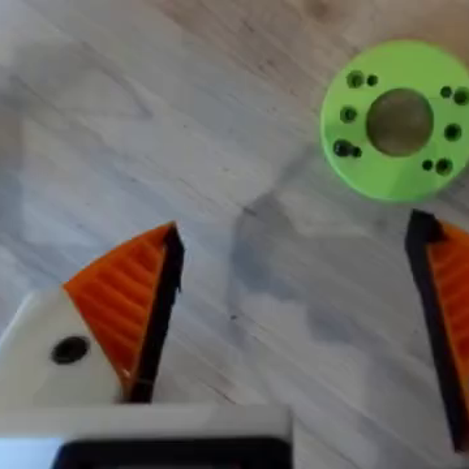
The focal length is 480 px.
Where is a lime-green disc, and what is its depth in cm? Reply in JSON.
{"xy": [401, 120], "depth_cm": 28.8}
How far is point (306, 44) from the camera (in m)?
0.30
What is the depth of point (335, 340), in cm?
32.2
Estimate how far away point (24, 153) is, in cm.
34.0
